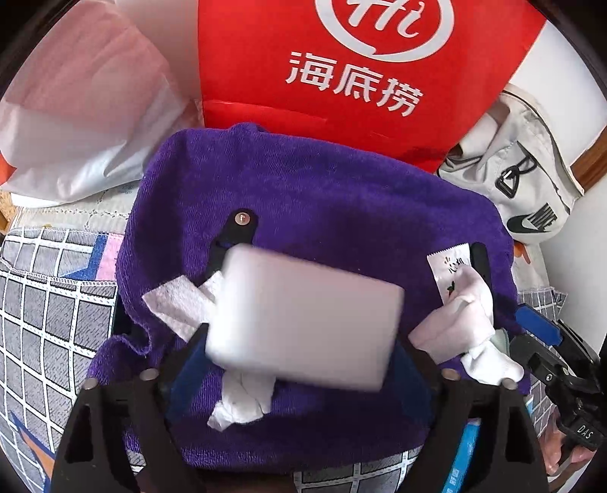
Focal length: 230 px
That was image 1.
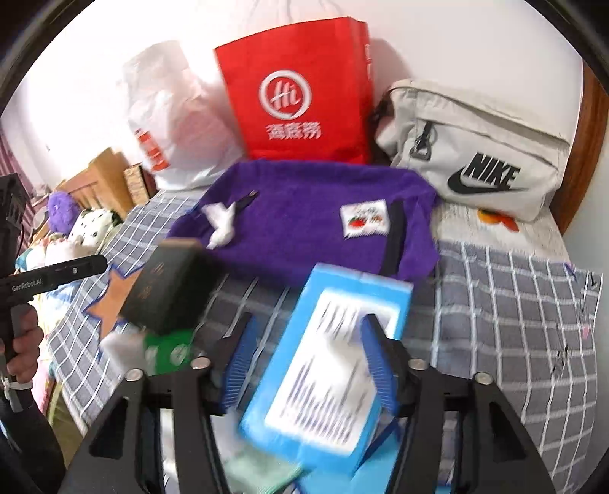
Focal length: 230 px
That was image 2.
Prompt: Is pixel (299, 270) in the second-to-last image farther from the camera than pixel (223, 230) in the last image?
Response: no

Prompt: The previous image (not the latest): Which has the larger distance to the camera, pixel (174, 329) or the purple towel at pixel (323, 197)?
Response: the purple towel at pixel (323, 197)

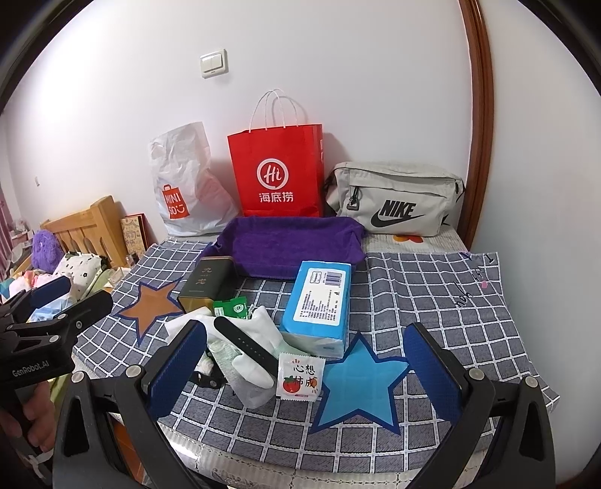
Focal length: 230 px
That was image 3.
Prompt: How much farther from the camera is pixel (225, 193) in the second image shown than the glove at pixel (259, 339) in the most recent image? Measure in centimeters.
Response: 11.0 cm

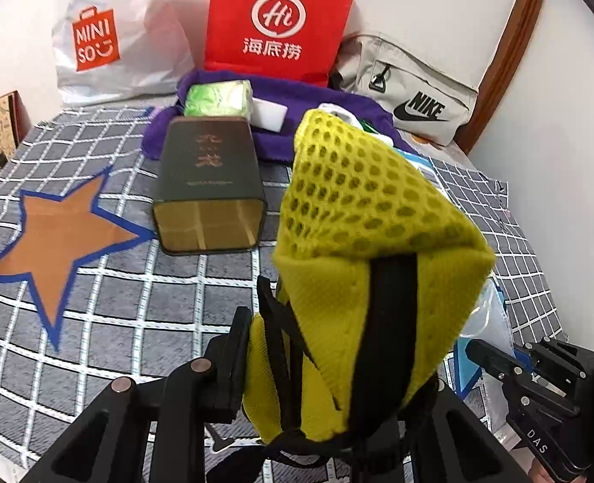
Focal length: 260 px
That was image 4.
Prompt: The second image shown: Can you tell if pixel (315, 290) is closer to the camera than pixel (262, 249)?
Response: yes

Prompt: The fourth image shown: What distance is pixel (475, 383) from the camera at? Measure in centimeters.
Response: 18.9 cm

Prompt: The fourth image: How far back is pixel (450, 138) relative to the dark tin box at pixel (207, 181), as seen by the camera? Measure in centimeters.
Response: 34.5 cm

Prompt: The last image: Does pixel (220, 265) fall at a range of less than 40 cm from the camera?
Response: yes

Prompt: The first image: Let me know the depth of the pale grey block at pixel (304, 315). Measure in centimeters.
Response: 9.3 cm

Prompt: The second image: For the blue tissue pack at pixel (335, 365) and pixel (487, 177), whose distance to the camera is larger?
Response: pixel (487, 177)

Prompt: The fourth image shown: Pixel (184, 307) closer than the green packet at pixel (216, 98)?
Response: yes

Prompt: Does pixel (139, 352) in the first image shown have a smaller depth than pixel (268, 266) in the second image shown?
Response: yes

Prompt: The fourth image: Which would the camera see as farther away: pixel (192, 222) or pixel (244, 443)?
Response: pixel (192, 222)

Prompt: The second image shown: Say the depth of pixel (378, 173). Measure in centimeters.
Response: 33.3 cm

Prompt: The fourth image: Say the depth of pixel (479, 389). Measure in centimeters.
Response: 18.4 cm

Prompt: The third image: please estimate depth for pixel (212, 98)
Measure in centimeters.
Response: 55.7 cm

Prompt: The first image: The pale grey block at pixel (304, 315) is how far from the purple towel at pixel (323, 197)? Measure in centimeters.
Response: 11.5 cm

